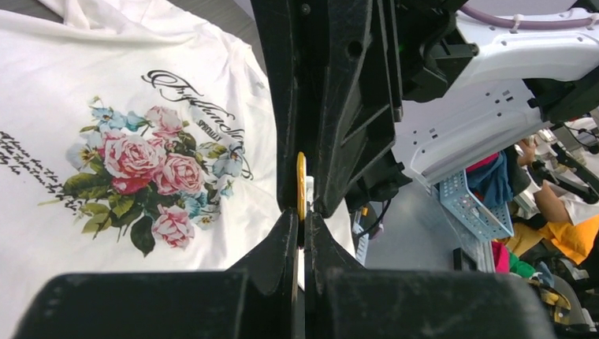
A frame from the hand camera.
1. please estimate depth for point [71, 243]
In meters, please.
It's about 0.333 m away.
2. Need the farther of point [201, 43] and point [304, 52] from the camera.
I think point [201, 43].
3. Find which of point [125, 153] and point [222, 106] lies farther from the camera.
Point [222, 106] is the more distant one.
4. 0.8 m — is point [120, 262] closer than that to the camera?
yes
5. Work out how far point [125, 153] is from point [120, 262]. In meters, please.
It's about 0.133 m.
6. How far from the camera would you say point [228, 54] is? In meters, please.
It's roughly 0.628 m from the lens.
7. Compute the norm of the vector from point [201, 43] to point [222, 106]. In meters, please.
They're about 0.131 m apart.
8. How far from point [304, 52] is point [71, 243]? In meters, please.
Approximately 0.303 m.
